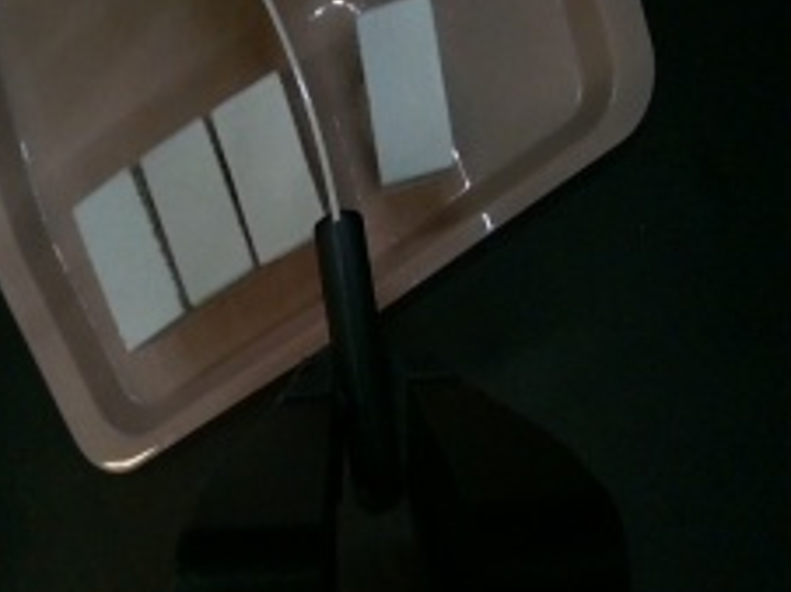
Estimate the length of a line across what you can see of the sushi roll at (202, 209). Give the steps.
Physical size ≈ 2.0 cm
Opposite edges: (161, 224), (230, 200)
Size in the image = sqrt((230 - 161)^2 + (224 - 200)^2) = 73 px
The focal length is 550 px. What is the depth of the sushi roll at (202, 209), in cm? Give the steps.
Distance from the camera = focal length * physical size / size in the image = 550 * 2.0 / 73 = 15.1 cm
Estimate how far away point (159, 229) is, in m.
0.150
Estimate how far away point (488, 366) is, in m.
0.171
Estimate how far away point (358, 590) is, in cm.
17.6
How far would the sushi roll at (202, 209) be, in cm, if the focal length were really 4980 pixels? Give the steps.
Distance from the camera = focal length * physical size / size in the image = 4980 * 2.0 / 73 = 136.4 cm
